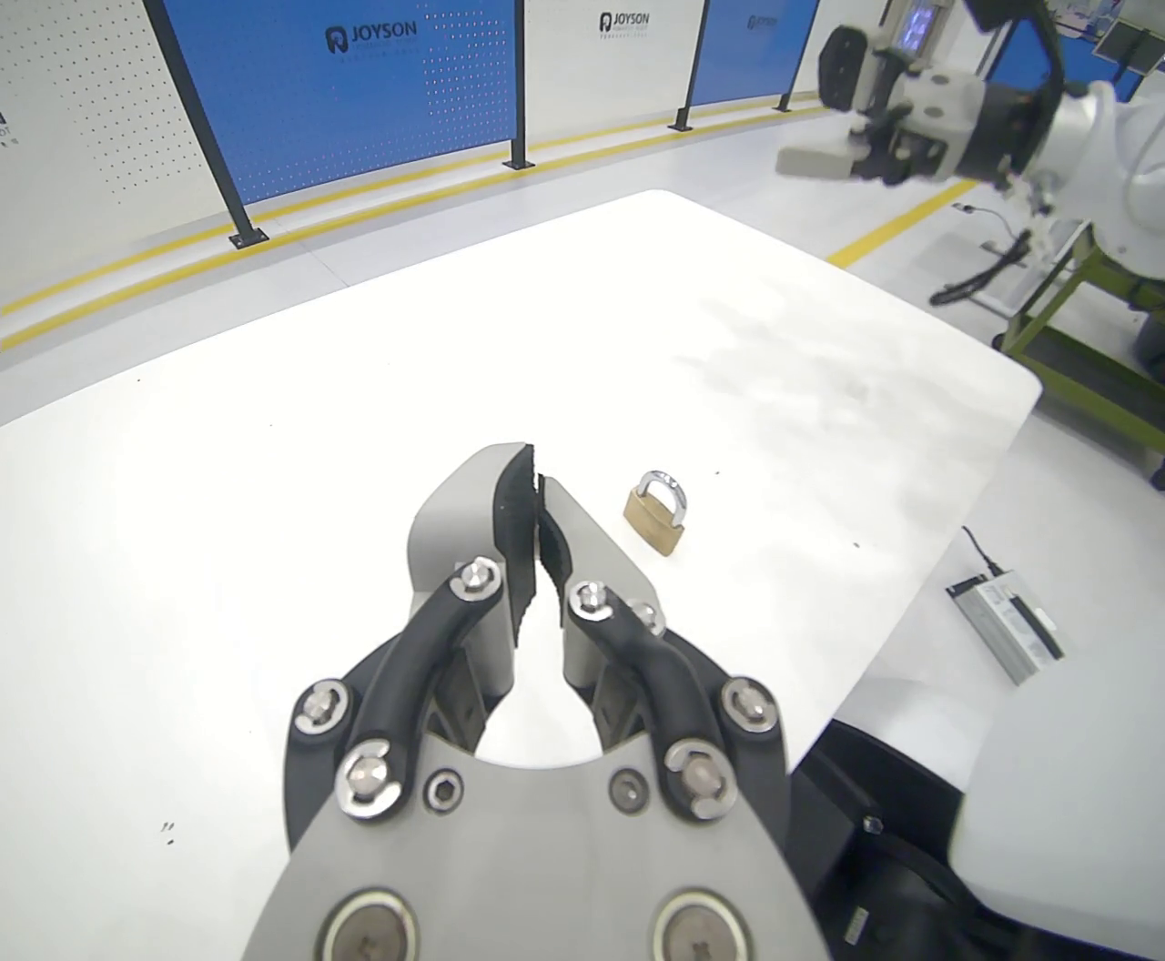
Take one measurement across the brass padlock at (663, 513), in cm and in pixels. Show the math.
Real span ≈ 4.2 cm
Edge pixels: (633, 489), (683, 529)
Span in the image = √((683 - 633)² + (529 - 489)²) = 64 px
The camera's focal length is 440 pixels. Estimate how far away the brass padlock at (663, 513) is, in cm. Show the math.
Distance = focal length × real span / span in the image = 440 × 4.2 / 64 = 28.9 cm
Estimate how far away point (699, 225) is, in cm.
62.3
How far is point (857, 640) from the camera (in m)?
0.274
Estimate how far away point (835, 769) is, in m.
0.522
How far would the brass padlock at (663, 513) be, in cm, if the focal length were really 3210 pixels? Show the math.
Distance = focal length × real span / span in the image = 3210 × 4.2 / 64 = 210.7 cm
